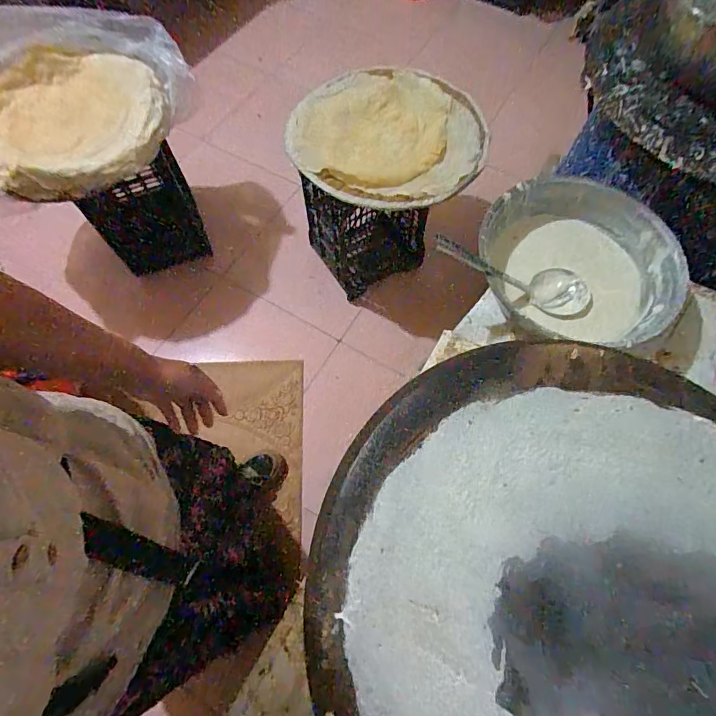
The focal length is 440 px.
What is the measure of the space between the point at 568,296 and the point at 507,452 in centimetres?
51.0

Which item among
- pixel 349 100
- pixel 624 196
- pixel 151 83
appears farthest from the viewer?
pixel 349 100

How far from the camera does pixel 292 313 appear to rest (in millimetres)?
1621

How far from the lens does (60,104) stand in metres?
1.186

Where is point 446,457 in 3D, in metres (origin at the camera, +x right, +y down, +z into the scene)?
(0.096, 0.106, 0.479)

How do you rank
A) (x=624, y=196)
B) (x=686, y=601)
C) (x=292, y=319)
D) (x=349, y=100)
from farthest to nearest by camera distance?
(x=292, y=319), (x=349, y=100), (x=624, y=196), (x=686, y=601)

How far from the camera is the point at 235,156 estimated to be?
1943 millimetres

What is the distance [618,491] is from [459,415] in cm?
17.9

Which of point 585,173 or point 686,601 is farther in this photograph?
point 585,173

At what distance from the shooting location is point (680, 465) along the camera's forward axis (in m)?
0.469

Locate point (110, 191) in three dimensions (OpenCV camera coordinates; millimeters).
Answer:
(-617, -418, 1119)

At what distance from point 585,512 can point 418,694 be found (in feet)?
0.765

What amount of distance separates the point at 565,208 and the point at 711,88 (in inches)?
12.20

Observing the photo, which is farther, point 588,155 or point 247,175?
point 247,175

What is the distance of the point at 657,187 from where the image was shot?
85.5 cm

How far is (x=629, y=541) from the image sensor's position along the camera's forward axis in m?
0.438

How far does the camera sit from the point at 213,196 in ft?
5.588

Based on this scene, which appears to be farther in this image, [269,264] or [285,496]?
[269,264]

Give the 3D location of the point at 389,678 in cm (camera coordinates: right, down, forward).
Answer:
(2.9, 28.9, 40.7)

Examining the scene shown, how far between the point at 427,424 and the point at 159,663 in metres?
0.656

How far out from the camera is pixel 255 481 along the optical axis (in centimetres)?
122.7

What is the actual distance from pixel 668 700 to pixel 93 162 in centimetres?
137.5

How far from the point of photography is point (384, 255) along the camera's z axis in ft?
5.103
